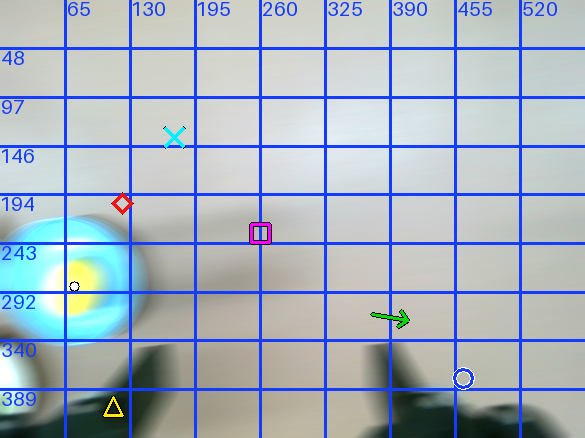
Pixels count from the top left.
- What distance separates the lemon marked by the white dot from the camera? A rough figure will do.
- 49 centimeters
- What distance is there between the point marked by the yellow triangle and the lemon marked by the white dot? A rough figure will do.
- 46 centimeters
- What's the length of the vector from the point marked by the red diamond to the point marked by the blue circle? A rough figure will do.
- 61 centimeters
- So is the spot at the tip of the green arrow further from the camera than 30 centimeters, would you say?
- yes
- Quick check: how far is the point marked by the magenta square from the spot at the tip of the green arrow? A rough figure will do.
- 27 centimeters
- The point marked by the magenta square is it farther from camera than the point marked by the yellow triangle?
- yes
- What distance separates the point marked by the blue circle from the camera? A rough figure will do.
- 57 centimeters
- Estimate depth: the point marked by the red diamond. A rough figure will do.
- 54 centimeters
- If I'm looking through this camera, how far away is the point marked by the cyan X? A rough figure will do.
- 52 centimeters
